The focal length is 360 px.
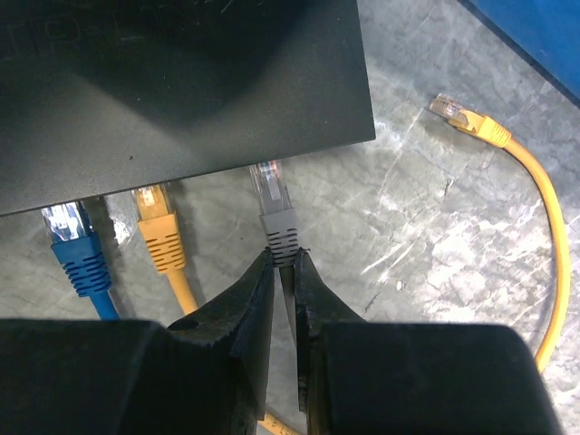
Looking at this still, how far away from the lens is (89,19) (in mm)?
104

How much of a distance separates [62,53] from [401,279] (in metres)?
0.163

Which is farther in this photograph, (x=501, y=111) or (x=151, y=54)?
(x=501, y=111)

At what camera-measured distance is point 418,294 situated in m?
0.183

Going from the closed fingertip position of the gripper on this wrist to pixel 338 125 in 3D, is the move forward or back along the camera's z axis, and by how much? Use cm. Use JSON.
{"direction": "back", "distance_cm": 2.0}

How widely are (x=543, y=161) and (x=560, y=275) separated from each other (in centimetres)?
6.7

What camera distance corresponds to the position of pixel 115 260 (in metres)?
0.143

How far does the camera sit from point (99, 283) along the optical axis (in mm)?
129

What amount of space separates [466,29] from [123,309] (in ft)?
0.651

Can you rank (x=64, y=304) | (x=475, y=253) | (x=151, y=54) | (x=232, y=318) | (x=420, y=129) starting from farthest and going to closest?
(x=475, y=253) > (x=420, y=129) > (x=64, y=304) > (x=151, y=54) > (x=232, y=318)

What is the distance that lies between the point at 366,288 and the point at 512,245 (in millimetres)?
89

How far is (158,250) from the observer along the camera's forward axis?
0.134 metres

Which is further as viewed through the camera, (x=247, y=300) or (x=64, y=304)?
(x=64, y=304)

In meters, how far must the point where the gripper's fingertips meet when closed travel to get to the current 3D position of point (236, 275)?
0.024

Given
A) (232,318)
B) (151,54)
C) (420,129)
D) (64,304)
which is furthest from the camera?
(420,129)

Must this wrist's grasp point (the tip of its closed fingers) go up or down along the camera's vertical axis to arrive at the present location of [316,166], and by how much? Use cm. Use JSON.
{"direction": "up", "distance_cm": 4.0}

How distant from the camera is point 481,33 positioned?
6.64 inches

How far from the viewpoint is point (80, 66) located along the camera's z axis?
10.6 centimetres

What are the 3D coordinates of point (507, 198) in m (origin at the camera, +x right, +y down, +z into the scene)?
(0.112, -0.009, 0.189)

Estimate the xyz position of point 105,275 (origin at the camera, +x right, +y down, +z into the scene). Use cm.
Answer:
(-7.1, 2.3, 13.2)

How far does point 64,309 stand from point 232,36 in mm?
122

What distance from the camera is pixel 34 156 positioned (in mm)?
107

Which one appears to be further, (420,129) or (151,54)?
(420,129)

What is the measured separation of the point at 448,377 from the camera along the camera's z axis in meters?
0.031

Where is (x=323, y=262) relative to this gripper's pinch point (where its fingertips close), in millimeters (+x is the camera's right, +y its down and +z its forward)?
(18, 3, 17)

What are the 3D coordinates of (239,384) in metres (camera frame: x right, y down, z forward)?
(-0.009, 0.026, 0.055)
